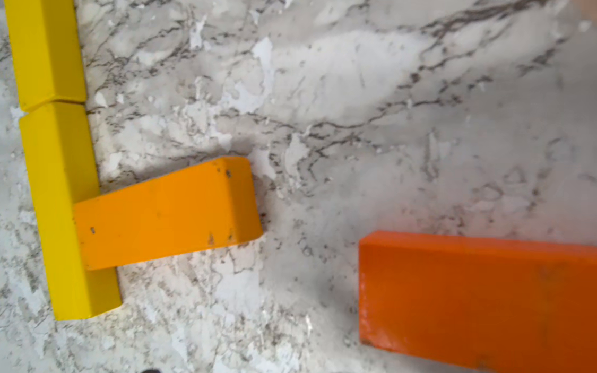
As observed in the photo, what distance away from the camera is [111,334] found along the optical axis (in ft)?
0.603

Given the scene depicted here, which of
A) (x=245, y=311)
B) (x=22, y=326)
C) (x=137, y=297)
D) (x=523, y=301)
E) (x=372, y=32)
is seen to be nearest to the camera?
(x=523, y=301)

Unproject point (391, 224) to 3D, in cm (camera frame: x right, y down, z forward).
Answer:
(2.9, 1.1, 10.9)

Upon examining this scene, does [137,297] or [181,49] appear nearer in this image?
[181,49]

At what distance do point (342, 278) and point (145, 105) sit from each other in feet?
0.359

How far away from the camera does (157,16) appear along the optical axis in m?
0.153

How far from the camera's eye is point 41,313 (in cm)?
21.5

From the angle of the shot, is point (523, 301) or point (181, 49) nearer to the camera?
point (523, 301)

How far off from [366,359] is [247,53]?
0.352ft

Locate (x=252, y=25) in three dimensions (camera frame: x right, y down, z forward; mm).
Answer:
(-16, -53, 130)

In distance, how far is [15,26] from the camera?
6.98 inches

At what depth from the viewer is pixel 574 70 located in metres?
0.083

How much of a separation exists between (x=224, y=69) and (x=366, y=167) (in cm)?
6.6

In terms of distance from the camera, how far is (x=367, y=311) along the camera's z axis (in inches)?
3.80

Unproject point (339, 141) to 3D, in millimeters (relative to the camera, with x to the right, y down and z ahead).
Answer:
(14, -14, 116)

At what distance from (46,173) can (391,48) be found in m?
0.161

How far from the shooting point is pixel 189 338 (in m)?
0.157

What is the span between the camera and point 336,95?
11.5 centimetres

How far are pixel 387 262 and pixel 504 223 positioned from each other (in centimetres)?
3.4

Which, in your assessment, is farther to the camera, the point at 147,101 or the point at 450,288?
the point at 147,101

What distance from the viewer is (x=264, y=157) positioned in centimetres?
13.1

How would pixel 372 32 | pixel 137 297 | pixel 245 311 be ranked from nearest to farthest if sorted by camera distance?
pixel 372 32, pixel 245 311, pixel 137 297

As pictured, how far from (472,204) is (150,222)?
0.115m
